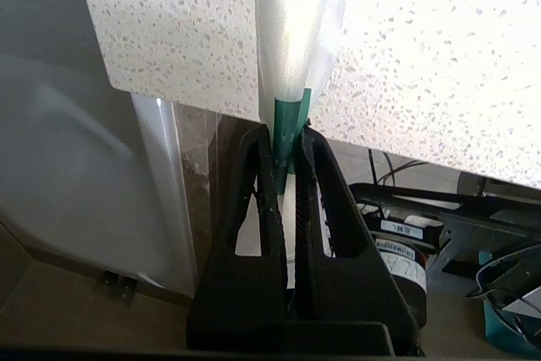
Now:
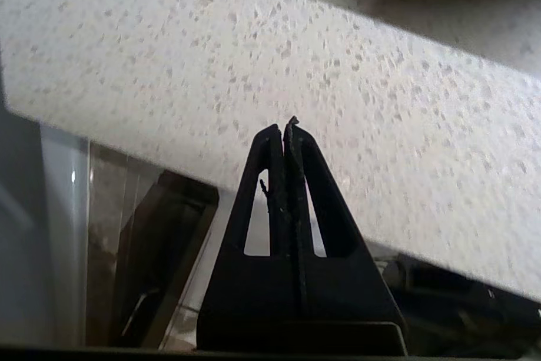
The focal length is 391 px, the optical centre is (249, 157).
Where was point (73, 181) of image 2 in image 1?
[161, 116]
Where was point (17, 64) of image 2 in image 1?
[115, 52]
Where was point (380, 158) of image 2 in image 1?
[439, 96]
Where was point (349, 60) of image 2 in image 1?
[403, 15]
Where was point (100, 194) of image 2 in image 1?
[186, 127]
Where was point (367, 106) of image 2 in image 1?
[424, 54]
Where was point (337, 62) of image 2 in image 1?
[391, 18]
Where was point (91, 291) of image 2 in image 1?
[192, 207]
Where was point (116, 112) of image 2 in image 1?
[200, 81]
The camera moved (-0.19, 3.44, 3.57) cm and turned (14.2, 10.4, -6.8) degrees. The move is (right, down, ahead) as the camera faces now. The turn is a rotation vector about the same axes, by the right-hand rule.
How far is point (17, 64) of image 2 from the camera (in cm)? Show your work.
In image 1: (115, 52)
Lens distortion: small
Corrected for the turn = (115, 52) rotated by (-14.2, -10.4, 6.8) degrees = (46, 127)
Disparity in y = 127 − 64 = 63 px
Pixels from centre = 127 − 157 = -30 px
Depth = (focal length × move down − pixels from centre × move ahead) / disparity = (391 × 3.44 − (-30) × 3.57) / 63 = (1345.04 − (-107.1)) / 63 = 1452.14 / 63 = 23.0 cm
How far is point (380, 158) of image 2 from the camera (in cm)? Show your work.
In image 1: (439, 96)
Lens distortion: small
Corrected for the turn = (439, 96) rotated by (-14.2, -10.4, 6.8) degrees = (357, 212)
Disparity in y = 212 − 158 = 54 px
Pixels from centre = 212 − 157 = 55 px
Depth = (focal length × move down − pixels from centre × move ahead) / disparity = (391 × 3.44 − 55 × 3.57) / 54 = (1345.04 − 196.35) / 54 = 1148.69 / 54 = 21.3 cm
